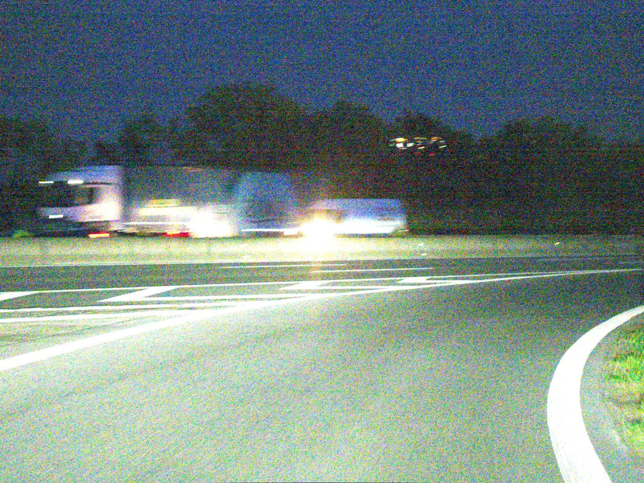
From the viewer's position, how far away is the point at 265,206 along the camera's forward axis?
6624 cm

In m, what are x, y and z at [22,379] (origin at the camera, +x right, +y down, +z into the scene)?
(-2.64, 1.21, 12.15)

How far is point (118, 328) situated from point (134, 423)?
7646 millimetres

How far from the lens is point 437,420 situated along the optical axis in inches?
428

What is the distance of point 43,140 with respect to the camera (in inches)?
3010

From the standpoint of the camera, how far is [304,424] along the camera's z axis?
10326 millimetres

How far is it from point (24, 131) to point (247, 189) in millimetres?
16281

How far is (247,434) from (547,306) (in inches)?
641

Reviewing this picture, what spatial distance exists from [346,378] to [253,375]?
3.02ft

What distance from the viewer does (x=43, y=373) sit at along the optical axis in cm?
1256

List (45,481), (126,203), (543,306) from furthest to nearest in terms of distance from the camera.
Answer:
1. (126,203)
2. (543,306)
3. (45,481)

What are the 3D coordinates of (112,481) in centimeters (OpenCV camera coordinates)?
(-117, 134, 772)

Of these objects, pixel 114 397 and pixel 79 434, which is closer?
pixel 79 434

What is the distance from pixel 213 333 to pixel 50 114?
58799 mm

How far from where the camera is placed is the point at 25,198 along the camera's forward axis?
71.9 metres

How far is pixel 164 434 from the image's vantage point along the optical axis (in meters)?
9.52

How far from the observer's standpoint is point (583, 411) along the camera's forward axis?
468 inches

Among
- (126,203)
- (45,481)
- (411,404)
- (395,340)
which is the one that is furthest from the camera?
(126,203)

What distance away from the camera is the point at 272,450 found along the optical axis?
9.00 meters

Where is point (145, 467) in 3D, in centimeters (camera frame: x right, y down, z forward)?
(-105, 134, 822)

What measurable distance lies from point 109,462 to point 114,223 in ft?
140

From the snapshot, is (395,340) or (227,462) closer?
(227,462)

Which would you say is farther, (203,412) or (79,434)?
(203,412)
